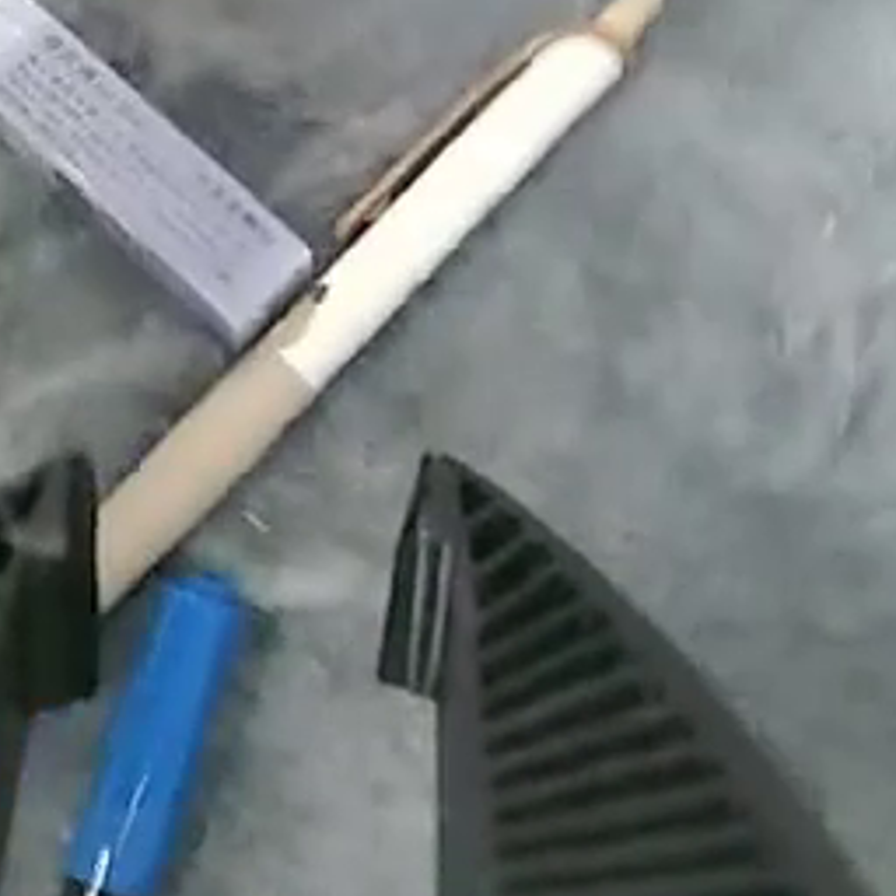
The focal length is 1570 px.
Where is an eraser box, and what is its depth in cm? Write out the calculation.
Position in the image: (117, 162)
Edge pixels: (87, 200), (162, 118)
Span in pixels = sqrt((162 - 87)**2 + (200 - 118)**2) = 111 px
Physical span ~ 1.6 cm
Distance = focal length * physical span / span in pixels = 1570 * 1.6 / 111 = 22.6 cm
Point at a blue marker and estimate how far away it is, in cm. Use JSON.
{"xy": [124, 792], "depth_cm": 19.8}
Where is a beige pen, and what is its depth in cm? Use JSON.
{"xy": [376, 285], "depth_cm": 21.4}
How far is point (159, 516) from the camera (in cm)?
20.8
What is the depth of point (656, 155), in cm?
22.4
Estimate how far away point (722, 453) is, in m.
0.212
